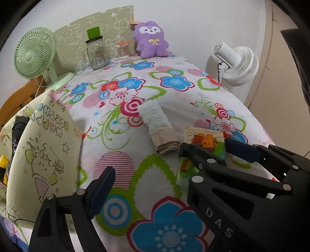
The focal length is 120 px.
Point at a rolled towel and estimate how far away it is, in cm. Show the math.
Location: (158, 126)
Opposite edges: (148, 132), (169, 122)
Size in the image = √((169 − 148)² + (132 − 122)²) = 23 px
Actual size ≈ 3.2 cm
Depth = focal length × actual size / size in the image = 120 × 3.2 / 23 = 16.7 cm
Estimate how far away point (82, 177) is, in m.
0.131
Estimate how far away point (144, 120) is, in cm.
17.1
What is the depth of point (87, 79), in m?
0.332
